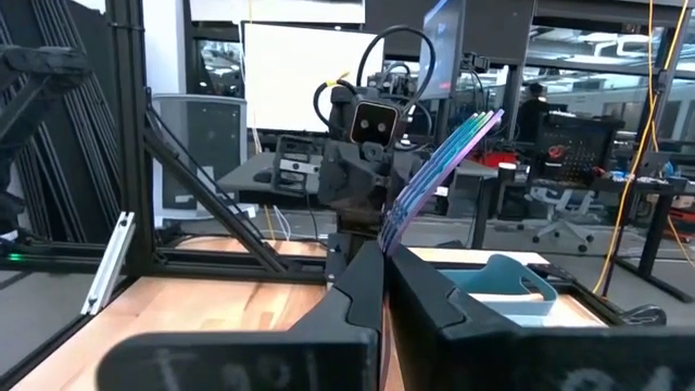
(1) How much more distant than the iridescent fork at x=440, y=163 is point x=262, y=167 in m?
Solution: 1.04 m
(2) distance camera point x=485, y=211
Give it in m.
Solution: 2.58 m
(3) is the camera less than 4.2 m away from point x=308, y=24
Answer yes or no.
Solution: Yes
